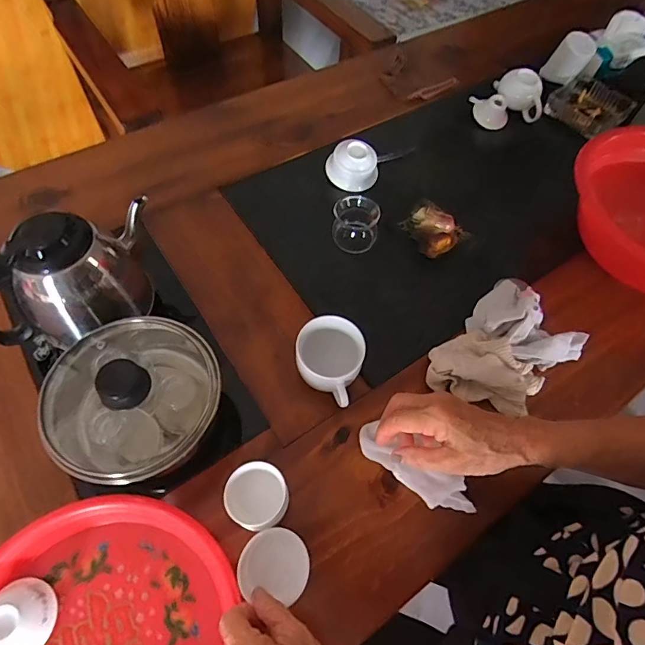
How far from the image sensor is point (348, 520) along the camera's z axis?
0.447m

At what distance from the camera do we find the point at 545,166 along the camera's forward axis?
2.577 feet

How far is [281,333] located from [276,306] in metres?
0.040

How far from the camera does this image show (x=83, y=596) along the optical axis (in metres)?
0.404

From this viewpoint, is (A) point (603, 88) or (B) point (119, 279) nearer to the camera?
(B) point (119, 279)

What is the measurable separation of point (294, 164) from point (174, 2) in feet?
2.771

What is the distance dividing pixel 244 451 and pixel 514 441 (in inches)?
10.90

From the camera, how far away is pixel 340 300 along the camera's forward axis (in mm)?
590

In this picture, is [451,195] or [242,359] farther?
[451,195]

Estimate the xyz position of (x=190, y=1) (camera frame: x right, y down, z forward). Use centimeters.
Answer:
(-36.5, -88.4, 117.7)

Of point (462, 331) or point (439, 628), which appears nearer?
point (462, 331)

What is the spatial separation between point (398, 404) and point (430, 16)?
130.9 cm

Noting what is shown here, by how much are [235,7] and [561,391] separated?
1492mm

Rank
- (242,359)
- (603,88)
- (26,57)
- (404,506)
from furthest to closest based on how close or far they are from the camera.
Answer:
1. (26,57)
2. (603,88)
3. (242,359)
4. (404,506)

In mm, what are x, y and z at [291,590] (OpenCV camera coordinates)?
(-27, 231, 373)

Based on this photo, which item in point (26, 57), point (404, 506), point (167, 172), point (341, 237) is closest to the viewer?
point (404, 506)

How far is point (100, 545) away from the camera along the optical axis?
0.423m

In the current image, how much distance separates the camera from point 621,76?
0.794 meters

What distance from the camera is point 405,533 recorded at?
445mm

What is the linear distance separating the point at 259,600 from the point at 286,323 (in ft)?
0.991

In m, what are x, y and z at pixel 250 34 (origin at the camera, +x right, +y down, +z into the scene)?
(-0.231, -0.931, 1.380)

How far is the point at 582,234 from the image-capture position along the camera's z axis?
2.013ft

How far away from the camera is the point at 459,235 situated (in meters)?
0.646
